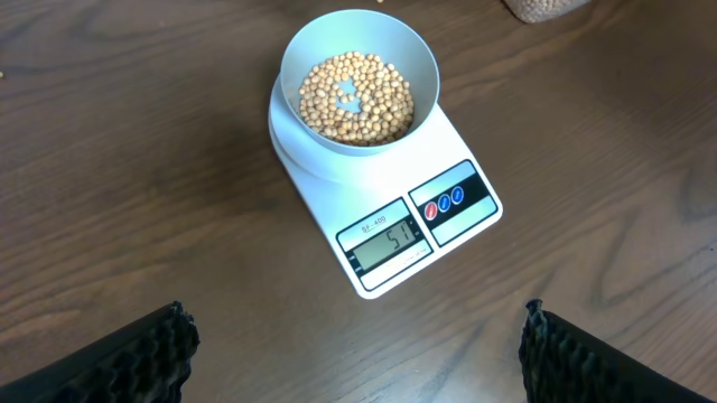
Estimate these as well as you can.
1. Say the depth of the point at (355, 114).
Roughly 29.8 centimeters.
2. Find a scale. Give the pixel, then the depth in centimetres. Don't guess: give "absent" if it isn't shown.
(385, 191), 31.2 centimeters
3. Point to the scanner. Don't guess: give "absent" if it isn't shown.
absent
